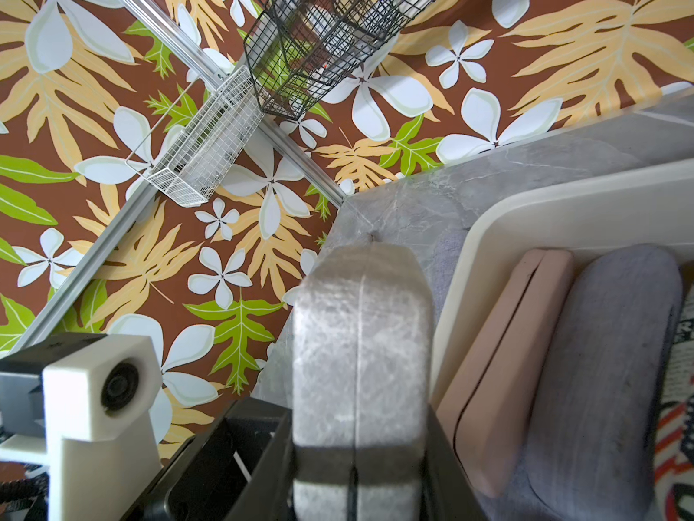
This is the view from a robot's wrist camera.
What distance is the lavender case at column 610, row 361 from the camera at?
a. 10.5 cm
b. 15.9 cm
b
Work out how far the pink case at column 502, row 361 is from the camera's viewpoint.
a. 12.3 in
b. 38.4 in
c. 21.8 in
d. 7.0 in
d
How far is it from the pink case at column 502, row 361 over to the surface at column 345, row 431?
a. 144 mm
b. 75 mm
a
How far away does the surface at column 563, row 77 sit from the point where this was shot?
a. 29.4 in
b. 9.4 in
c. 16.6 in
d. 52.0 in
c
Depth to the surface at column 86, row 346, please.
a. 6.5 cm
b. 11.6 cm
b
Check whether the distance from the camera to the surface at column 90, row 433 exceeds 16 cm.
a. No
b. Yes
a
